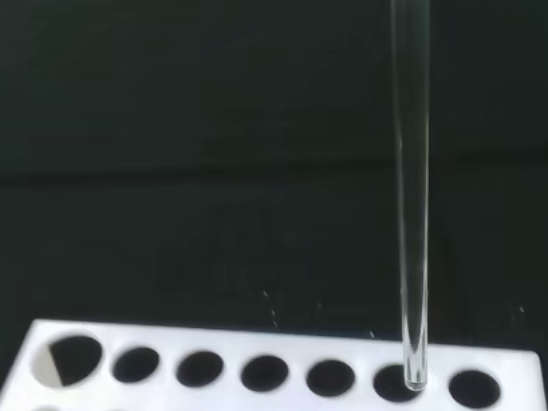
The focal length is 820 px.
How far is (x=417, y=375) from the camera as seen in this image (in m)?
0.342

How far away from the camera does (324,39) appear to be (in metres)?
0.729

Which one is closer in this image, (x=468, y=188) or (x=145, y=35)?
(x=468, y=188)

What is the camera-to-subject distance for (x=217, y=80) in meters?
0.688

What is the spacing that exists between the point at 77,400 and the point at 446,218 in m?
0.289

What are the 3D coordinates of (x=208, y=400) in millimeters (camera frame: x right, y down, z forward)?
(-27, 81, 344)

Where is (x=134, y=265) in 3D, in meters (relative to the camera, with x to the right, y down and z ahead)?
(-0.090, 0.039, 0.530)

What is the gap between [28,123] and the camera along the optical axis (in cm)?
65.4

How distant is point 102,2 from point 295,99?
0.260m

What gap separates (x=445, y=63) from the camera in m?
0.689

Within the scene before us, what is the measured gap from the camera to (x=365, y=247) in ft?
1.745

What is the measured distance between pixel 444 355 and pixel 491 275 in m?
0.167

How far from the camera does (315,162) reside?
59.9cm

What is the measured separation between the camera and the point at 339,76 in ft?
2.236

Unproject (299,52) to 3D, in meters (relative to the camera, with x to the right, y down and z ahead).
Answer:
(0.022, -0.135, 0.714)

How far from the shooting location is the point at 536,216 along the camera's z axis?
54.4cm

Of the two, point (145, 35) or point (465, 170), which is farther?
point (145, 35)

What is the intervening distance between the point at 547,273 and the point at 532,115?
0.169m

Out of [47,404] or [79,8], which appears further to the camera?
[79,8]

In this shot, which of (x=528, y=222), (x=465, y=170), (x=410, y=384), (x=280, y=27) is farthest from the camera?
(x=280, y=27)

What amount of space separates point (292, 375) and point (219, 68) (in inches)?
15.91

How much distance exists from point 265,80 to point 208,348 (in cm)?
36.2

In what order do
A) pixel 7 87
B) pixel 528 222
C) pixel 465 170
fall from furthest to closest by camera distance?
pixel 7 87 → pixel 465 170 → pixel 528 222
